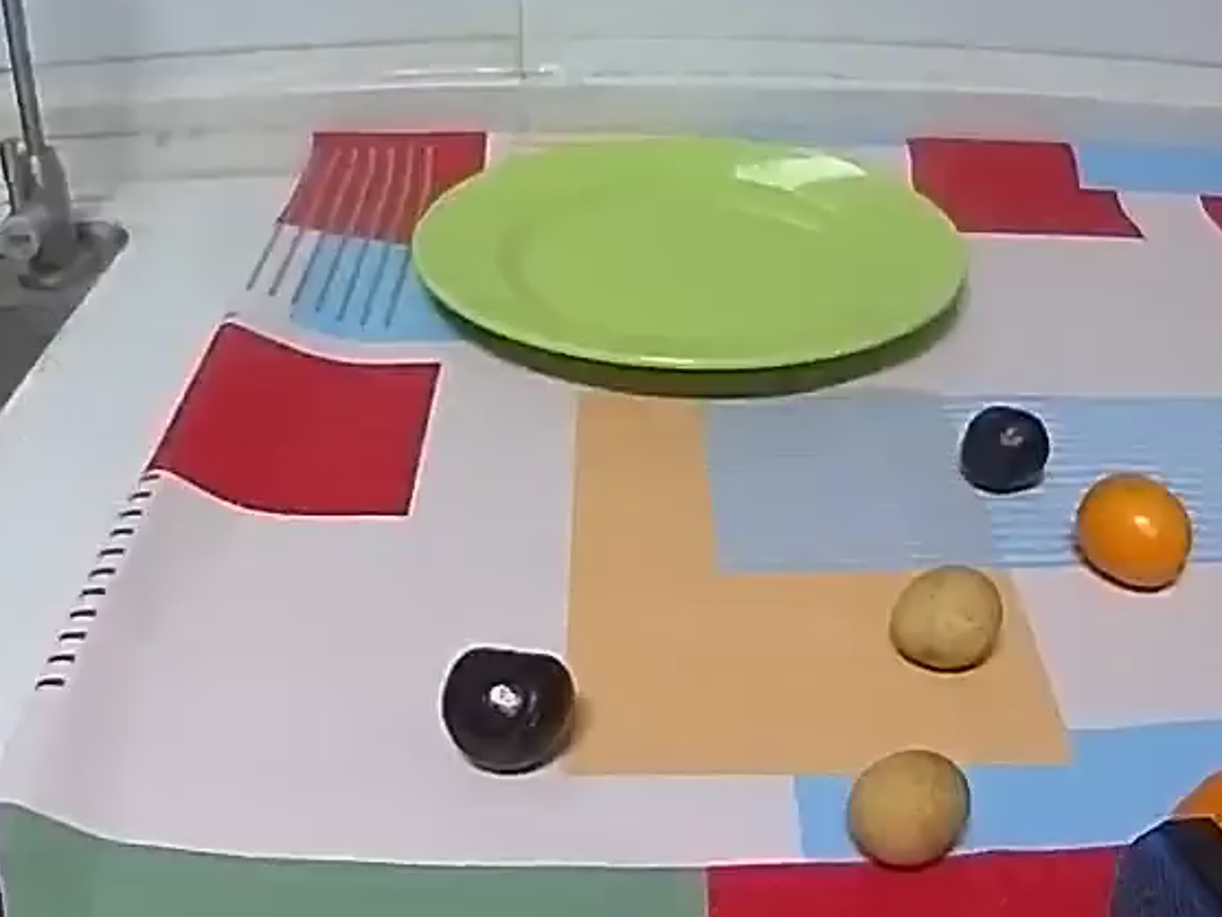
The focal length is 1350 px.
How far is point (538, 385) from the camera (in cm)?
47.0
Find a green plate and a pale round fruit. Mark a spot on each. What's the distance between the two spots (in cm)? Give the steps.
Green plate: pixel (626, 255), depth: about 54.5 cm
Pale round fruit: pixel (955, 613), depth: about 33.1 cm
Offset across the image: about 14.0 cm
Depth offset = 54.5 - 33.1 = 21.4 cm
Straight-line distance = sqrt(offset across the image^2 + depth offset^2) = sqrt(14.0^2 + 21.4^2) = 25.6 cm
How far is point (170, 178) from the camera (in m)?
0.657
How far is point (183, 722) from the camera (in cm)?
32.6
